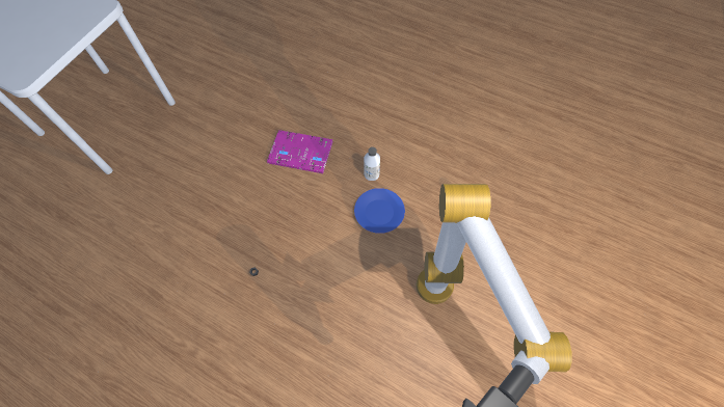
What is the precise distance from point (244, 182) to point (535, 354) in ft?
3.695

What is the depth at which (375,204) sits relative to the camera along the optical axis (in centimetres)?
155.1

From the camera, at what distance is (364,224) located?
59.07 inches

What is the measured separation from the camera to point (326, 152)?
164.7 centimetres

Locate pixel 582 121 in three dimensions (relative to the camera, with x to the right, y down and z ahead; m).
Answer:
(0.848, -0.314, 1.716)

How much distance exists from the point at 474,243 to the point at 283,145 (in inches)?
36.91

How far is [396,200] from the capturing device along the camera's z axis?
154.6cm

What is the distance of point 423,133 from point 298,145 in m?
0.486

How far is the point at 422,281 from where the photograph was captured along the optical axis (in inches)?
54.46

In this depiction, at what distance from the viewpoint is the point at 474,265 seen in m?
1.445

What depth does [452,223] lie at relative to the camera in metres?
1.018

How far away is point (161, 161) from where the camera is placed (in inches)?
64.98

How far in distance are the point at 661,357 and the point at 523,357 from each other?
25.14 inches

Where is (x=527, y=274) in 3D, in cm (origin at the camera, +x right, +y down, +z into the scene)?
(54.1, 23.4, 142.9)
